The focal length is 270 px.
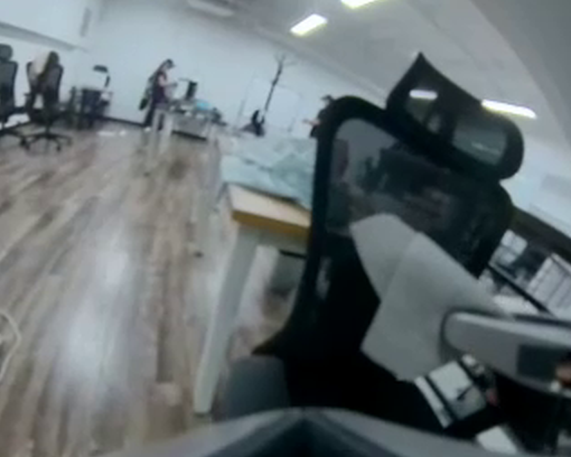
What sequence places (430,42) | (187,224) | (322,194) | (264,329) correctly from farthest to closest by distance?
(430,42) → (187,224) → (264,329) → (322,194)

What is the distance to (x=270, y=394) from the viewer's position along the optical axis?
288 mm

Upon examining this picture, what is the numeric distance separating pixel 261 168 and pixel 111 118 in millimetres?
5686

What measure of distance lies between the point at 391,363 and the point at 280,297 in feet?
4.750

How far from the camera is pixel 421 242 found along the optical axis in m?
0.184

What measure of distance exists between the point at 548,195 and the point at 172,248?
209.41 inches

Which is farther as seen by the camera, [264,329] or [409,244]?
[264,329]

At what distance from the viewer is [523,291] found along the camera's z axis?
68.0 cm

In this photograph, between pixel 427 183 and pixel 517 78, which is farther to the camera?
pixel 517 78

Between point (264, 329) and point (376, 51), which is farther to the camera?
point (376, 51)

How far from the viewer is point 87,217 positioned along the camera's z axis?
1.703 m

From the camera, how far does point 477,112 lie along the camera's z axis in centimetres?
50.2

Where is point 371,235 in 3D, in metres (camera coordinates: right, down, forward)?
(0.068, 0.005, 0.208)

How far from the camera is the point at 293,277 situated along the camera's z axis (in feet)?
5.394

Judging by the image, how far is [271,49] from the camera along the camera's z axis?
4.949 m

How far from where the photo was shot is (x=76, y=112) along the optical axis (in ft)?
12.742

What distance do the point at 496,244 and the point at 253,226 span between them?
1.892 ft

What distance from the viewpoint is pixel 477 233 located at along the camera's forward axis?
55.7 cm

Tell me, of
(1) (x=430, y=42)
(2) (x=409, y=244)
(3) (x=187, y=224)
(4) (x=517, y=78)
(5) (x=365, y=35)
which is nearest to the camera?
(2) (x=409, y=244)

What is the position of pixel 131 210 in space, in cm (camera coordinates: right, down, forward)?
(-120.0, -16.8, 199.6)

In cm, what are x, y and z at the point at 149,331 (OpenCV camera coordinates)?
(-59.3, 42.4, 104.4)

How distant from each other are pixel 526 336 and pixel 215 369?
74.9 cm

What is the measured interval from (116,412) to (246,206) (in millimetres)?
802
